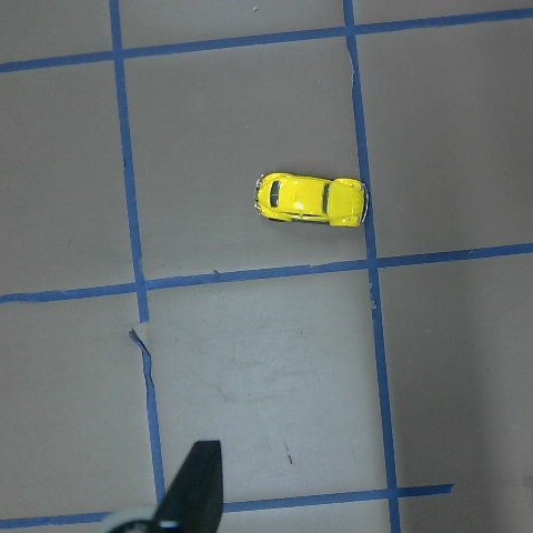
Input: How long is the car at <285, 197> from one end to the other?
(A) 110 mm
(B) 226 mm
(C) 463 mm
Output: (A)
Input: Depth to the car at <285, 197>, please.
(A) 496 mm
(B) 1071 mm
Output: (A)
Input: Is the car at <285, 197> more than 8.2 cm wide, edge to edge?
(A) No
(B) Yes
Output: (A)
